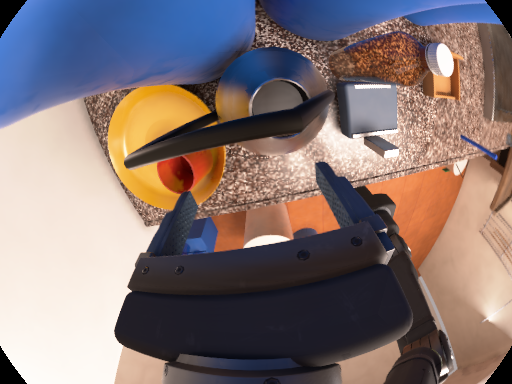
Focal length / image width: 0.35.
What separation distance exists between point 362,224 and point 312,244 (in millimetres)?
23

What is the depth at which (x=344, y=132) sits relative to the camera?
0.346m

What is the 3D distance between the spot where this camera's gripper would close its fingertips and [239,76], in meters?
0.131

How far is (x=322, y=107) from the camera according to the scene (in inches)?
5.23

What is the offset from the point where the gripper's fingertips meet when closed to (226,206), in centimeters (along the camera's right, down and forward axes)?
(-7.8, 4.5, 33.4)

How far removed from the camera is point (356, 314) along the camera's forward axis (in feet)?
0.119

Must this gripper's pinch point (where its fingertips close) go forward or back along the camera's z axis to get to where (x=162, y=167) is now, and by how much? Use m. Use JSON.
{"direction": "forward", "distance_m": 0.179}

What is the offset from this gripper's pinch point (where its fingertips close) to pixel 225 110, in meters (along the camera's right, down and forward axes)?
(-0.035, -0.097, 0.054)

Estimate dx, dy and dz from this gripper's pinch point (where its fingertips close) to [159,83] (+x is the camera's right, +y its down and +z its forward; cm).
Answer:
(-10.6, -11.8, 0.4)

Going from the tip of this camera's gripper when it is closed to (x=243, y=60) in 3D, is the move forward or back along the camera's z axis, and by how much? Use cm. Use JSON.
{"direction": "forward", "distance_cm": 2.4}

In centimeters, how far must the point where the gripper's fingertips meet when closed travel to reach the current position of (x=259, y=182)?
29.2

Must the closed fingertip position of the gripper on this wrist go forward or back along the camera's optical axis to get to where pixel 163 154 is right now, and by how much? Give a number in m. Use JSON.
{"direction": "back", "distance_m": 0.028}

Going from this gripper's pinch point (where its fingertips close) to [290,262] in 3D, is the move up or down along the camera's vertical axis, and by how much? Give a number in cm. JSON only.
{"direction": "down", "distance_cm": 3.0}

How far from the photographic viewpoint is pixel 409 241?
2062 millimetres

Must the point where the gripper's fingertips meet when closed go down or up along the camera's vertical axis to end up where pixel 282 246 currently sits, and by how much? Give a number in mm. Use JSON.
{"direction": "down", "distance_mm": 26}

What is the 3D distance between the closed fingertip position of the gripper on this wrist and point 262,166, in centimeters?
27.4

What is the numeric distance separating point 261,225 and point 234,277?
1235 millimetres

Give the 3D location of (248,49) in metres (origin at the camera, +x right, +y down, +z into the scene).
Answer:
(-0.014, -0.263, 0.259)

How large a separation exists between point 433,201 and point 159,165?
2.978 metres

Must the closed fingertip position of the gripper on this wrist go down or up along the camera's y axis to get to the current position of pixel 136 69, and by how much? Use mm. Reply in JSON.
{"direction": "up", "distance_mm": 75}
